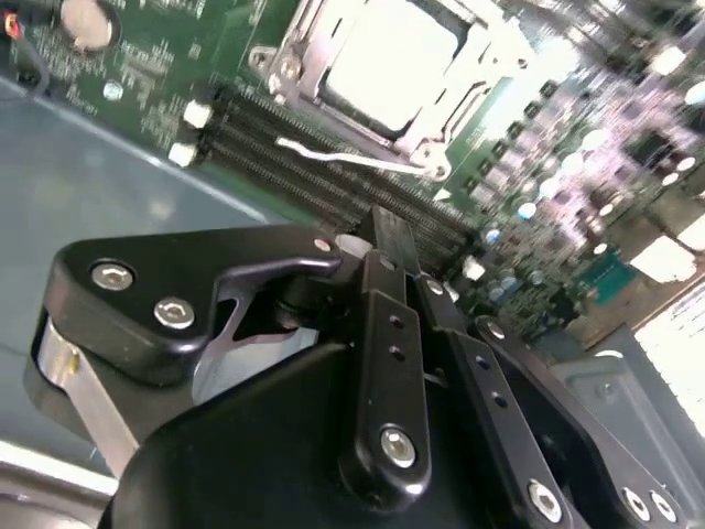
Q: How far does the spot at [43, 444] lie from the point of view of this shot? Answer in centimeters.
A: 9.3 centimeters from the camera.
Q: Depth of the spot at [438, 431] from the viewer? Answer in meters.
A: Depth: 0.078 meters.
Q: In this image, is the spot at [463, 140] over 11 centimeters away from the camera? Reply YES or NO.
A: YES
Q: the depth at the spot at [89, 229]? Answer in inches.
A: It's 6.2 inches away.
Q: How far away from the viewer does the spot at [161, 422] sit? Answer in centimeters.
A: I'd say 6.6 centimeters.
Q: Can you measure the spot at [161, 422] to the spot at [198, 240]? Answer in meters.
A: That's roughly 0.038 meters.
